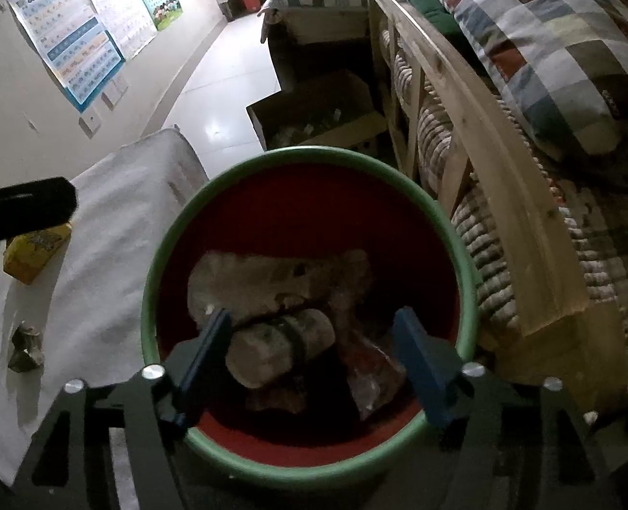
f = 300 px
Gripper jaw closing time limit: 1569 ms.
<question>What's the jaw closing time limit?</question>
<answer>1569 ms</answer>
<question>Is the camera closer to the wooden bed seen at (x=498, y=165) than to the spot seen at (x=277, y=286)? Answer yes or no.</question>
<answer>yes</answer>
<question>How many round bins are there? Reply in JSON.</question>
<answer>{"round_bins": 1}</answer>
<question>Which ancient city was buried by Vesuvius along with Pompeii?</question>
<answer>Herculaneum</answer>
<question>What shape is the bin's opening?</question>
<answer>The bin's opening is round.</answer>
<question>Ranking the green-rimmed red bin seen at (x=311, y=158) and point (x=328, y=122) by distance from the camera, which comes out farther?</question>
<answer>point (x=328, y=122)</answer>
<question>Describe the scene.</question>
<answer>A dark gripper is held over a red bin with a green rim that has some rubbish inside. A table with a pale cover is on the left, and a wooden bed with checked bedding is on the right. Behind the bin are an open cardboard box and a shiny tiled floor.</answer>
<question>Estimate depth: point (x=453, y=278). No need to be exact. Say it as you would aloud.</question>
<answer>eighteen centimetres</answer>
